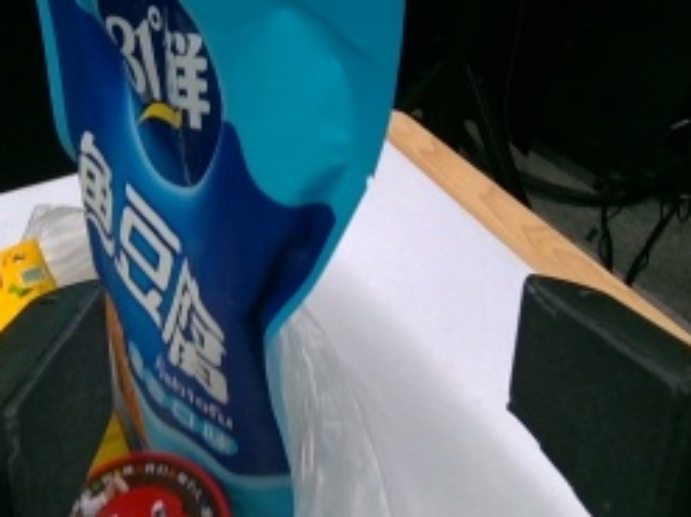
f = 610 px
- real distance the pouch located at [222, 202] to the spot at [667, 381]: 10 centimeters.
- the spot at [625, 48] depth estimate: 148 centimeters.
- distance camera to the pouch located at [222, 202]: 15 centimeters.
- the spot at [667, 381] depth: 7 centimeters.
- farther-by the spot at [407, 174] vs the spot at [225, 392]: 31 centimeters.
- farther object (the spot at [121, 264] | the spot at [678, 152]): The spot at [678, 152].
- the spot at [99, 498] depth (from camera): 20 centimeters.
